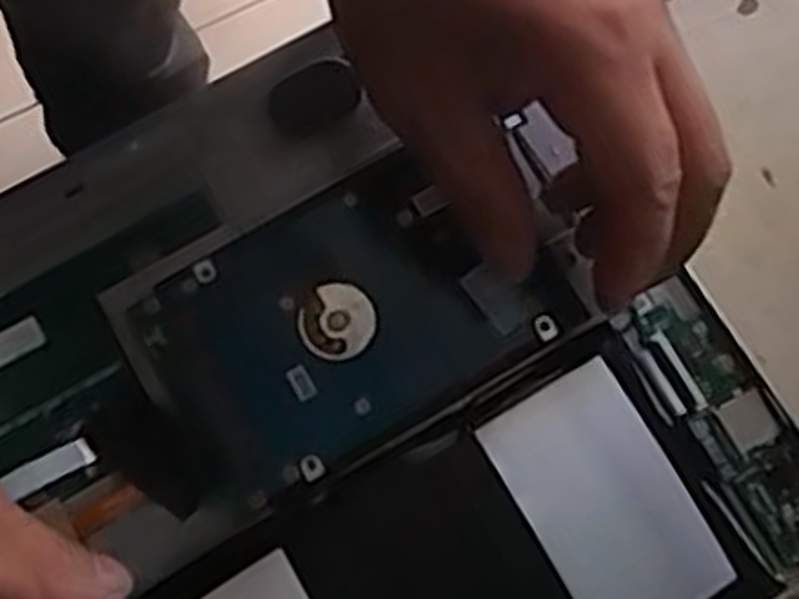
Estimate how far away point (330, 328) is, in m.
0.311
